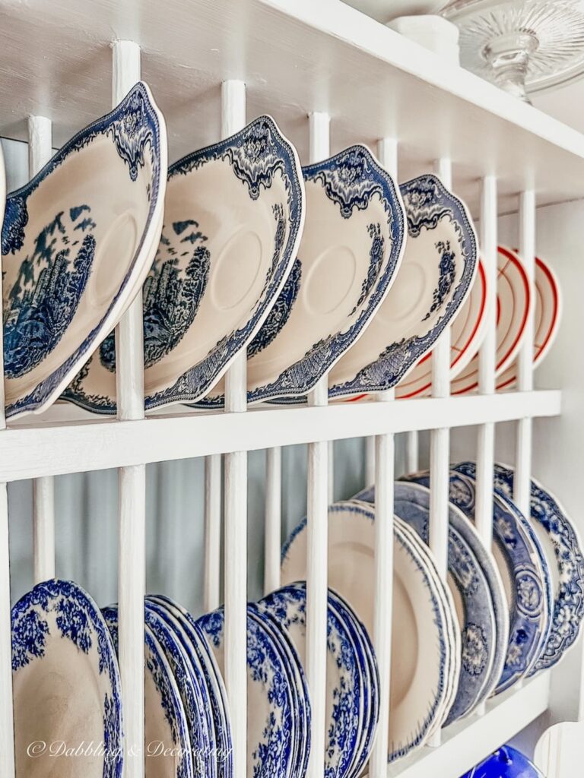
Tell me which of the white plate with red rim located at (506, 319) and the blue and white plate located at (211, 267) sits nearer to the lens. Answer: the blue and white plate
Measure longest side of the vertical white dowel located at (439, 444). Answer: 53.6 cm
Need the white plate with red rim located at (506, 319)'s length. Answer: 14.6 cm
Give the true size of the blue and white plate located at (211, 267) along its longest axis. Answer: 23.7 cm
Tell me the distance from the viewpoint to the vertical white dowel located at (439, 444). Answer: 103.0 cm
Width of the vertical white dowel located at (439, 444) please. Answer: 1.7 cm
